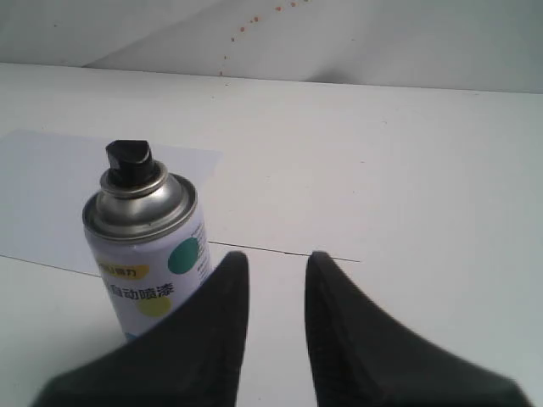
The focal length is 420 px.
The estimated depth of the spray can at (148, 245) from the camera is 20 centimeters.
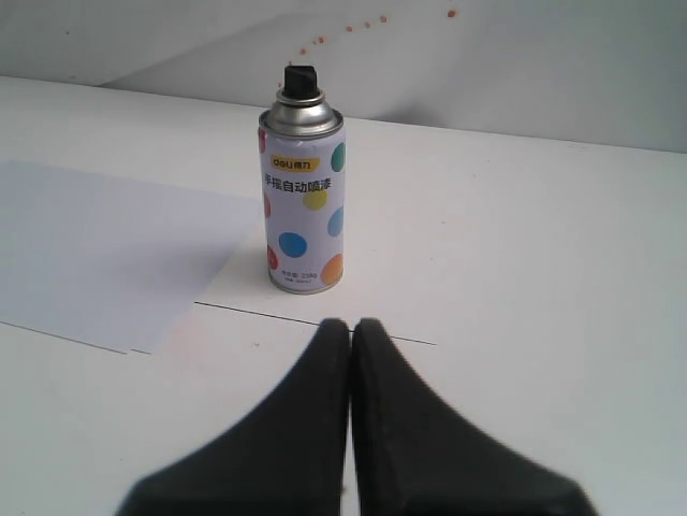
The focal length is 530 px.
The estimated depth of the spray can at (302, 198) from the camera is 36 centimeters.
